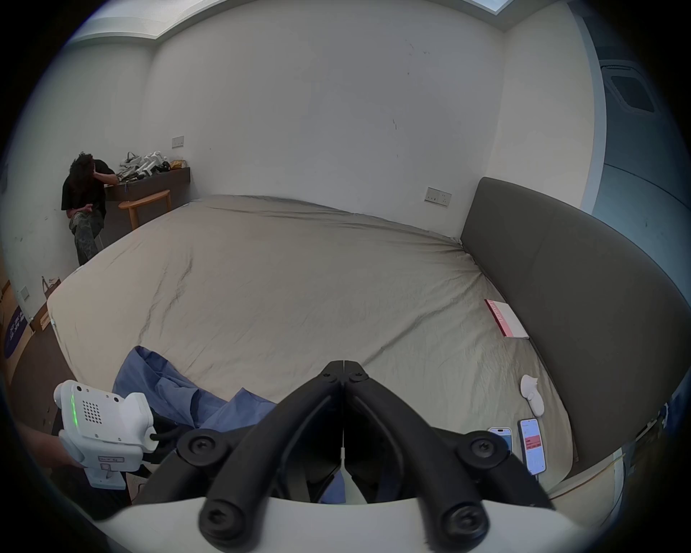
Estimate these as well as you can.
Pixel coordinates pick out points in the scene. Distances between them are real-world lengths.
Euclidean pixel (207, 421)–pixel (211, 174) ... 173cm
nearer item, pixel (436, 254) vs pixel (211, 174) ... pixel (436, 254)
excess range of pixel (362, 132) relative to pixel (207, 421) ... 83cm
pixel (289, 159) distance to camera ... 120cm
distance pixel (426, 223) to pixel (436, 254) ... 40cm
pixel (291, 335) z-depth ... 45cm
